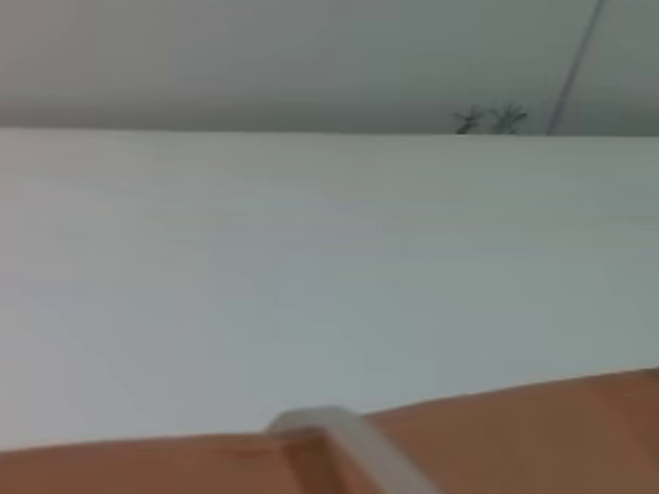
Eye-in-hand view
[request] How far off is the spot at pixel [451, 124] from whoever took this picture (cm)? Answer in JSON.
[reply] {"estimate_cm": 62.8}
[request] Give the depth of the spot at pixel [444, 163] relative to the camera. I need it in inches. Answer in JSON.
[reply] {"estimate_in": 23.6}
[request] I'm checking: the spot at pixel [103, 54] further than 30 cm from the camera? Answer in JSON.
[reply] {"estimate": true}
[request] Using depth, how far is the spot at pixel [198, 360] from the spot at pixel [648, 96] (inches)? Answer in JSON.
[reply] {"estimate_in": 11.6}
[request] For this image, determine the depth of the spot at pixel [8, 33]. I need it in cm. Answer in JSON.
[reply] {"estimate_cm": 53.1}
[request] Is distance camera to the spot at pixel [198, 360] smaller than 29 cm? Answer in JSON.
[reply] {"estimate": false}
